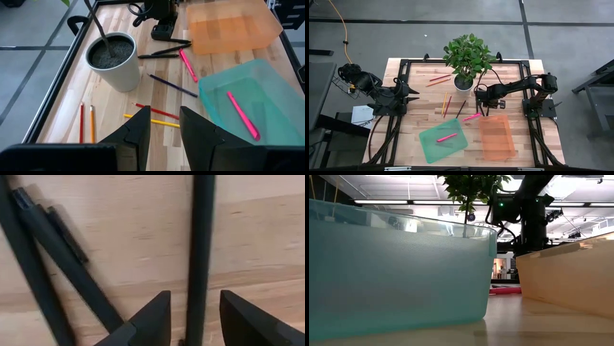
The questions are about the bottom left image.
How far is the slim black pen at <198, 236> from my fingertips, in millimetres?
29 millimetres from the fingertips.
